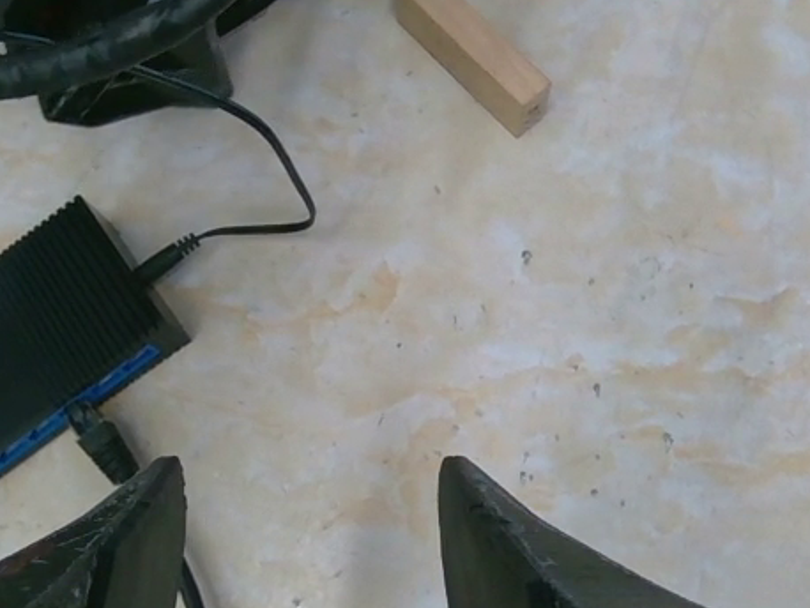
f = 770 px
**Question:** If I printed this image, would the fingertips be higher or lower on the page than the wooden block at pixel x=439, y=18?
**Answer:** Lower

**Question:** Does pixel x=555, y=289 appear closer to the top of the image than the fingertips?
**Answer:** Yes

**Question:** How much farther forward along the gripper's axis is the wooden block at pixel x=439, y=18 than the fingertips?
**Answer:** 210 mm

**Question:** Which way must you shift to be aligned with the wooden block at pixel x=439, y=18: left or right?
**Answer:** Right

